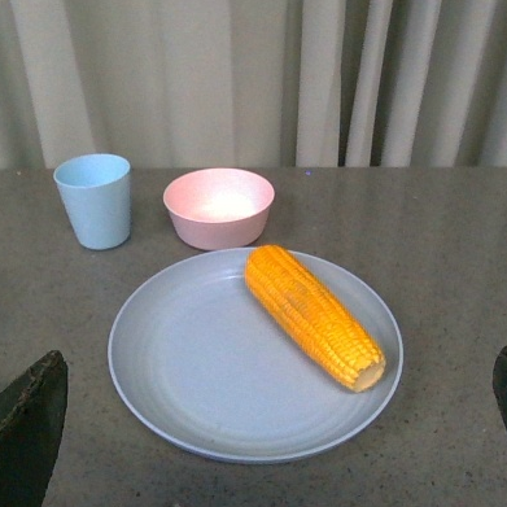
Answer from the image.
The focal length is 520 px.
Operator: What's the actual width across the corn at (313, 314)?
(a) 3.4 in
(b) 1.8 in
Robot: (b) 1.8 in
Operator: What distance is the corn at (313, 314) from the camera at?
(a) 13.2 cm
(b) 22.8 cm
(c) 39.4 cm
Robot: (c) 39.4 cm
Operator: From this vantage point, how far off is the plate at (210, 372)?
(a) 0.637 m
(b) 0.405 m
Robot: (b) 0.405 m
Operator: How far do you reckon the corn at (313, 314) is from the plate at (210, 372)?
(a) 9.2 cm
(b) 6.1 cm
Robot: (a) 9.2 cm
